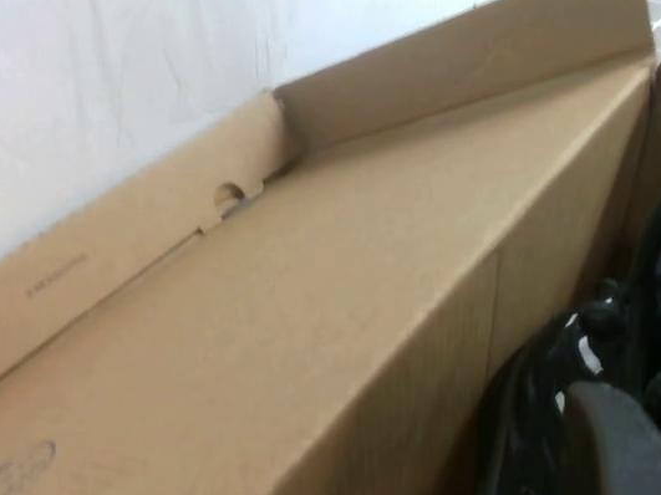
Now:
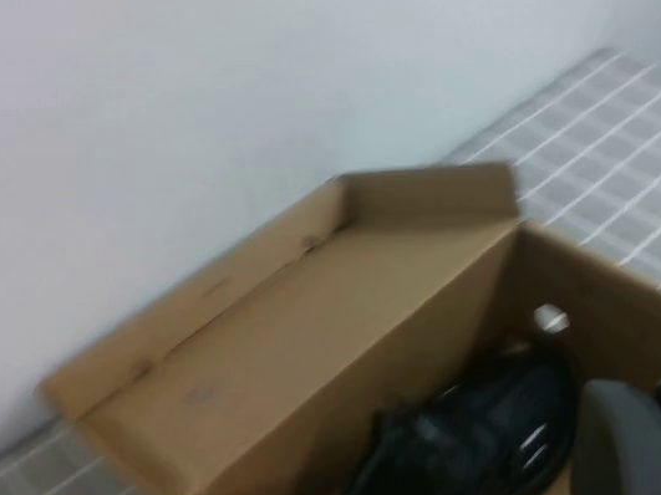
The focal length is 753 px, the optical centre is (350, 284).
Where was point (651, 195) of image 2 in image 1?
out of view
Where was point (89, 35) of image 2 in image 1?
out of view
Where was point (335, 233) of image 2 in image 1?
[272, 181]
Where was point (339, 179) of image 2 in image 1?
[270, 92]
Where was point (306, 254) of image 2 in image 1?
[226, 218]
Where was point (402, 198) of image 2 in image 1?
[392, 95]
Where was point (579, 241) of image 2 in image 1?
hidden
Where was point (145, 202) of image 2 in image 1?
out of view
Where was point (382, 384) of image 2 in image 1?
[463, 398]
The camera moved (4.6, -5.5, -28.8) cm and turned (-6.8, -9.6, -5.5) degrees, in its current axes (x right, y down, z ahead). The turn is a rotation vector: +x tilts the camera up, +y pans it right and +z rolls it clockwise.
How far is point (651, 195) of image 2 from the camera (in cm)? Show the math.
Same point in image 1: out of view, so can't triangulate
Depth ≈ 73.7 cm
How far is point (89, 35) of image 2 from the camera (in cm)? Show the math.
Same point in image 1: out of view, so can't triangulate
Depth ≈ 45.3 cm
